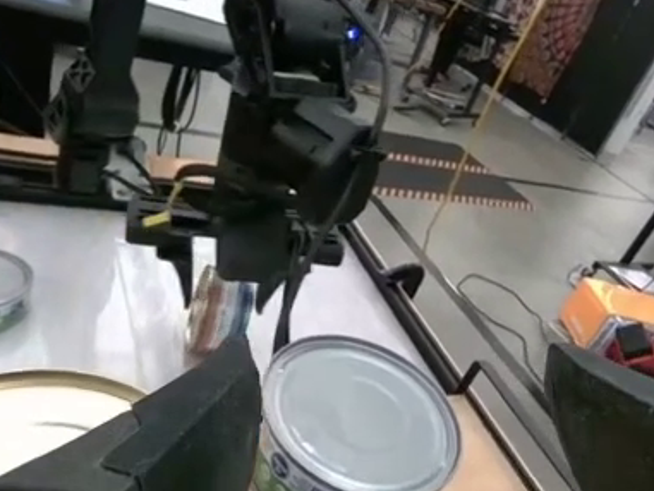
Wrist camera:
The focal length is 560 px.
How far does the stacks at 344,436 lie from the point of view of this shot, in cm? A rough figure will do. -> Depth: 21 cm.
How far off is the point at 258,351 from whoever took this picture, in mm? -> The depth is 597 mm.
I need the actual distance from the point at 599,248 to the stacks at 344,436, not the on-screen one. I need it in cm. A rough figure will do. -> Straight line: 407 cm.
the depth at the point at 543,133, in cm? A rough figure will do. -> It's about 628 cm away.
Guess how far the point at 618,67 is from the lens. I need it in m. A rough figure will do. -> Close to 5.66 m.
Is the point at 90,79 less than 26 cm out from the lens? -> no
